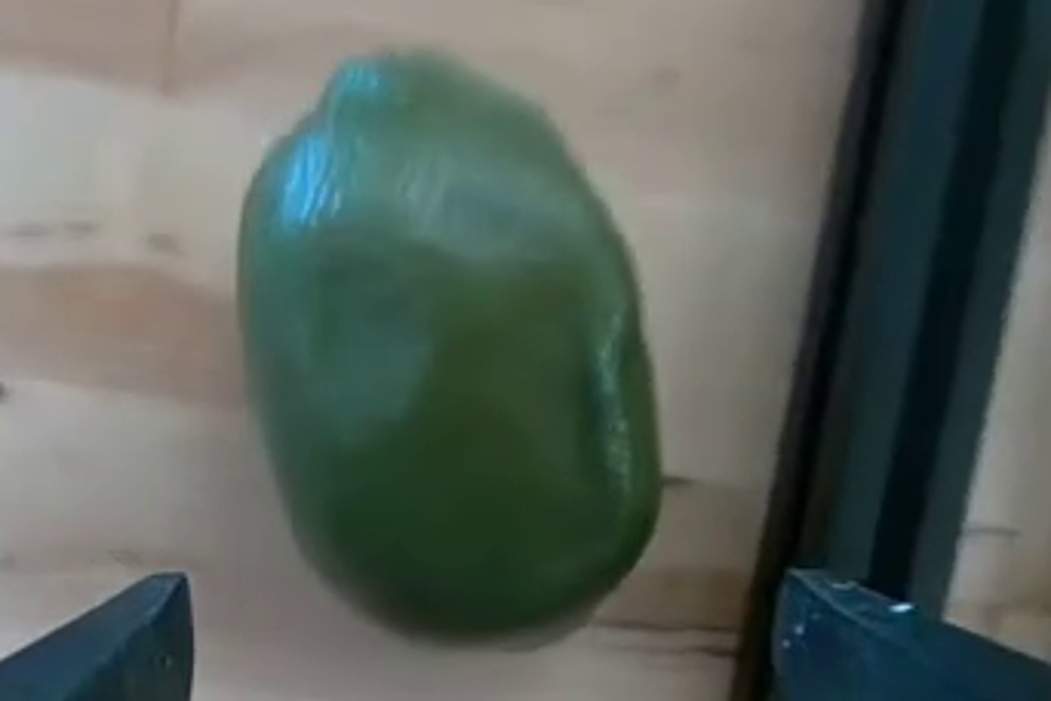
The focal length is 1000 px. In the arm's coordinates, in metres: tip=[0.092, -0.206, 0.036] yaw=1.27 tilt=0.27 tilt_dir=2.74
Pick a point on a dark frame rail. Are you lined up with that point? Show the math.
Dark frame rail: at (948, 290)
Going straight down, the gripper lands at: (499, 600)
Gap right in the image ~ 0.066 m
Gap up in the image ~ 0.037 m
Image right, in the arm's axes = (cos(yaw), sin(yaw)) = (cos(1.27), sin(1.27)) = (0.296, 0.955)
Image up, in the arm's axes = (-sin(yaw), cos(yaw)) = (-0.955, 0.296)
Move = gap right * image right + gap up * image up = 0.066 * (0.296, 0.955) + 0.037 * (-0.955, 0.296) = (-0.016, 0.074) m
Target = tip + move = (0.092, -0.206) + (-0.016, 0.074) = (0.076, -0.132) m
Length of the move = sqrt((-0.016)**2 + 0.074**2) = 0.076 m
Lined up (within 0.02 m)? 0.076 >= 0.02, so no
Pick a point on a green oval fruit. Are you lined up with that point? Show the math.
Green oval fruit: at (447, 345)
Going straight down, the gripper lands at: (499, 600)
Gap right in the image ~ -0.007 m
Gap up in the image ~ 0.028 m
Image right, in the arm's axes = (cos(yaw), sin(yaw)) = (cos(1.27), sin(1.27)) = (0.296, 0.955)
Image up, in the arm's axes = (-sin(yaw), cos(yaw)) = (-0.955, 0.296)
Move = gap right * image right + gap up * image up = -0.007 * (0.296, 0.955) + 0.028 * (-0.955, 0.296) = (-0.029, 0.002) m
Target = tip + move = (0.092, -0.206) + (-0.029, 0.002) = (0.063, -0.204) m
Length of the move = sqrt((-0.029)**2 + 0.002**2) = 0.029 m
Lined up (within 0.02 m)? 0.029 >= 0.02, so no
